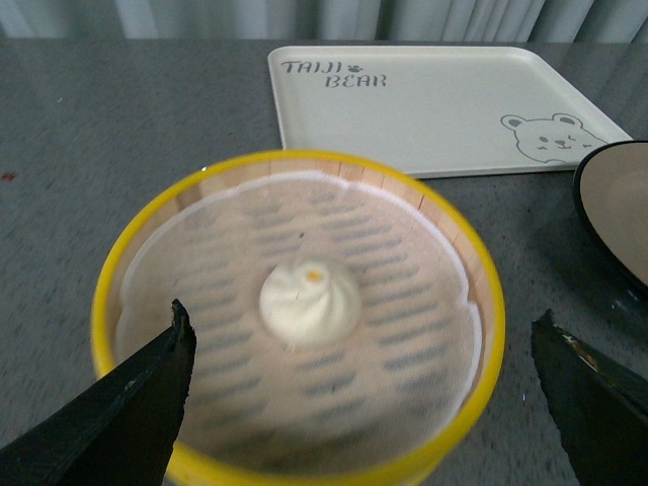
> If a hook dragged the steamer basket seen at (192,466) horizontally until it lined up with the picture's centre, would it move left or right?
Right.
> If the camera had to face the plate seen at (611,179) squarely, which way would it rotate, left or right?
Right.
